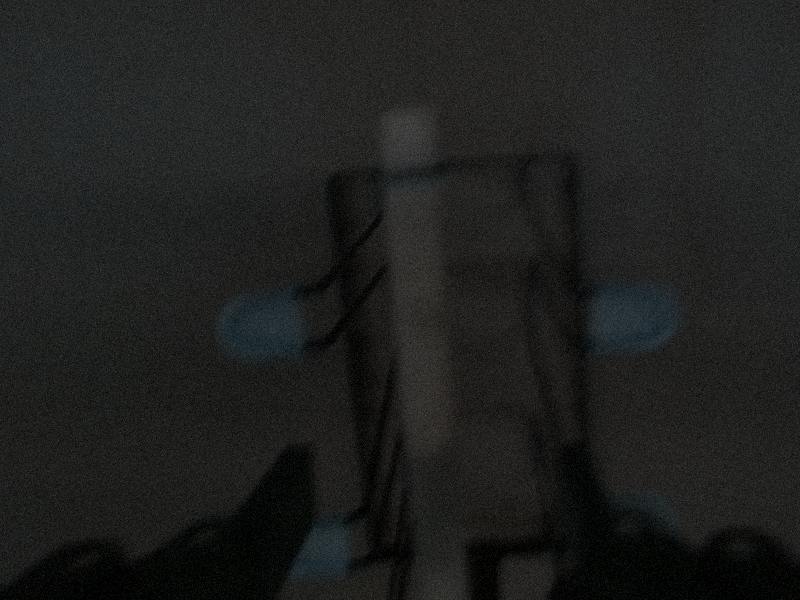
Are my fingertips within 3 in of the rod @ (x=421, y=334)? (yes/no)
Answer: Yes.
